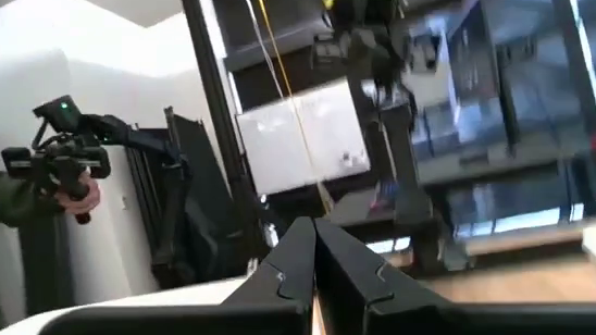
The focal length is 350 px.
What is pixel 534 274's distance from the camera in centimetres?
64.8

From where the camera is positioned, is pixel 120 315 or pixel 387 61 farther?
pixel 387 61

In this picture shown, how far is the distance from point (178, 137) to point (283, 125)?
3.983 feet

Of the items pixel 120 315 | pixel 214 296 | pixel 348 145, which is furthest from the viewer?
pixel 348 145

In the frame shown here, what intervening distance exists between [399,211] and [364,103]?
2808 mm

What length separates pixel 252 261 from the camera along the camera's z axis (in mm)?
802

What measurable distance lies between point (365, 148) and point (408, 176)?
8.828ft

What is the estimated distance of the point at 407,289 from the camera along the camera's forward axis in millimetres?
64

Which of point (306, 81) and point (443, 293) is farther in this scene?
point (306, 81)

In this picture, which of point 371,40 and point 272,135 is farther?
point 272,135

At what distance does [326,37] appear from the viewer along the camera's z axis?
19.90 inches

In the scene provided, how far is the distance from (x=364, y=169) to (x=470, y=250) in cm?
267.7

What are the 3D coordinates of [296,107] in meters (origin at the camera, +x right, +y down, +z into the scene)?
(-0.023, -0.614, 3.605)

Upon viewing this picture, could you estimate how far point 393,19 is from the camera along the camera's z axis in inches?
20.12

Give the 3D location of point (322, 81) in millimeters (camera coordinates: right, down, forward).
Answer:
(236, -854, 3509)

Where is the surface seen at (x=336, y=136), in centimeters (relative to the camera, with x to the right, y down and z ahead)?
(37.3, -30.4, 349.3)

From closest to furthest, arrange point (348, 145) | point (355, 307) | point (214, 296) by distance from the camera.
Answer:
point (355, 307), point (214, 296), point (348, 145)

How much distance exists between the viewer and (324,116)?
3.521 metres

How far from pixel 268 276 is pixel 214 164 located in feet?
10.885

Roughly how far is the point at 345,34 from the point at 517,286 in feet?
1.689

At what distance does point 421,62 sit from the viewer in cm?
52.6

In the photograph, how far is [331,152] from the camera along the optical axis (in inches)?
138.23

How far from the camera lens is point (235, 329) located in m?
0.034
